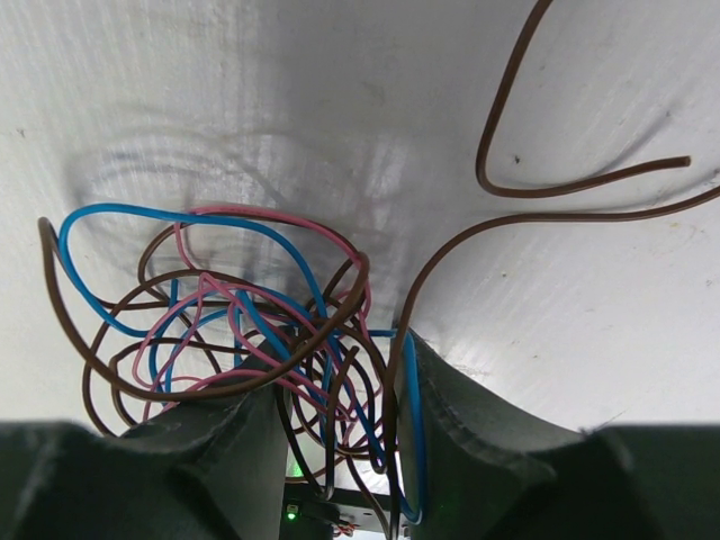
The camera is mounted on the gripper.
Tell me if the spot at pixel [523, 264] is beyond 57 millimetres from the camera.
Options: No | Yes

Yes

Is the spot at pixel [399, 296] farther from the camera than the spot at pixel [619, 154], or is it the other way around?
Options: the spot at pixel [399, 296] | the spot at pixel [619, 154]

the spot at pixel [399, 296]

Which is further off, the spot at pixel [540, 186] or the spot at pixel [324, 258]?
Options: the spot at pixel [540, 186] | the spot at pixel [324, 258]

the spot at pixel [324, 258]

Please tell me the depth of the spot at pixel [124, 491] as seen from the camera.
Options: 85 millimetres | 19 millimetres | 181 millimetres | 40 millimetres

40 millimetres

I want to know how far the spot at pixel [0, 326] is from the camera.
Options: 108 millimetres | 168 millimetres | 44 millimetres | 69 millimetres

168 millimetres

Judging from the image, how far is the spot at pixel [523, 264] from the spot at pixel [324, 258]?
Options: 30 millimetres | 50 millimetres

50 millimetres

